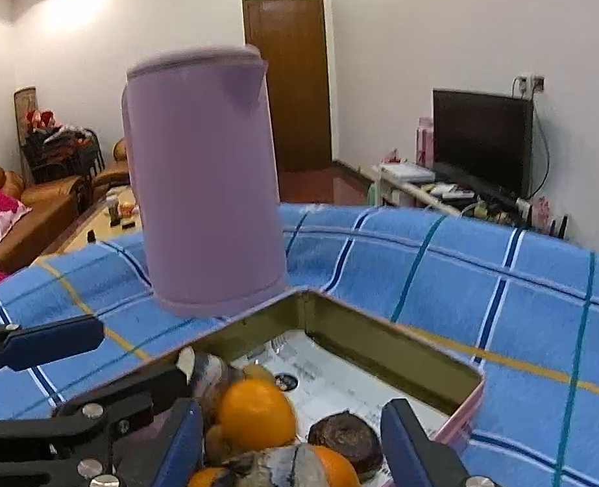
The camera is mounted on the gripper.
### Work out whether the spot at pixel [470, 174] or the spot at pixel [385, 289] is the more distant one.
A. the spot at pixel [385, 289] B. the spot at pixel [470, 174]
B

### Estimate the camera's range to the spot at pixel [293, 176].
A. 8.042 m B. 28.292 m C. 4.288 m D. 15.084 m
C

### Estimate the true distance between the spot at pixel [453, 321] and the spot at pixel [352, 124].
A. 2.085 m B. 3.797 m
B

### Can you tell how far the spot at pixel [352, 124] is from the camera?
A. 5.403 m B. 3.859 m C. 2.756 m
B

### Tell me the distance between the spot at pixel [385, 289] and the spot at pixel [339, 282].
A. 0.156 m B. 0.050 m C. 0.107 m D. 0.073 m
B

